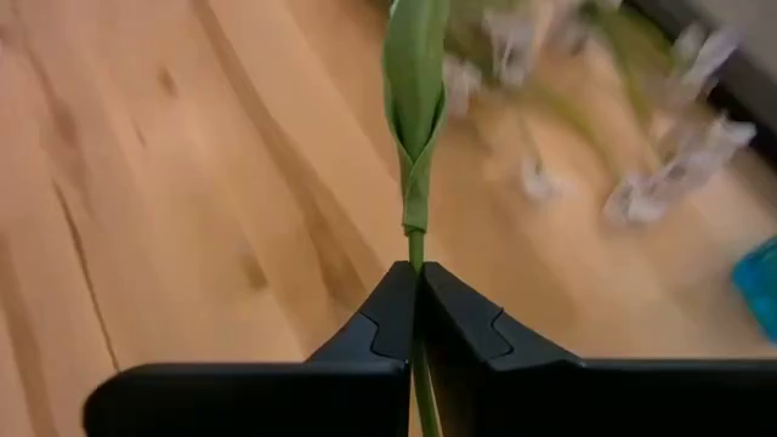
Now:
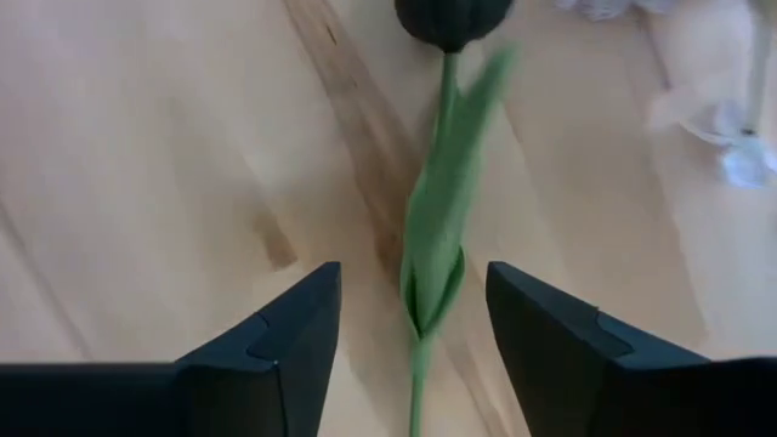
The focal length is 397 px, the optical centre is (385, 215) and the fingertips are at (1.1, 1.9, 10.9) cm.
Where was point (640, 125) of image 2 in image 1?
[479, 177]
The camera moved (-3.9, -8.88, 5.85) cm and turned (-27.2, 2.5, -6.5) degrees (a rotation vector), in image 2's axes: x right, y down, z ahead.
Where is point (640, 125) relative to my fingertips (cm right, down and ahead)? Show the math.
Same point in image 1: (479, 177)
Lens distortion: small
Without the rotation = (479, 177) rotated by (27.2, -2.5, 6.5) degrees = (491, -24)
Disparity in x = 491 − 640 = -149 px
Pixels from centre = 491 − 385 = 106 px
Depth = (focal length × move right − pixels from centre × move ahead) ÷ disparity = (397 × (-3.9) − 106 × 5.85) ÷ (-149) = (-1548.3 − 620.1) ÷ (-149) = -2168.4 ÷ (-149) = 14.6 cm
Right of the camera = (x − centre x) × depth ÷ focal length = (640 − 385) × 14.6 ÷ 397 = 9.4 cm
Down from the camera = (y − centre y) × depth ÷ focal length = (125 − 215) × 14.6 ÷ 397 = -3.3 cm
From the fingertips = (right, down, depth) − fingertips = (9.4, -3.3, 14.6) − (1.1, 1.9, 10.9) = (8.3, -5.2, 3.7) cm
Is that point where the fingertips would close? no
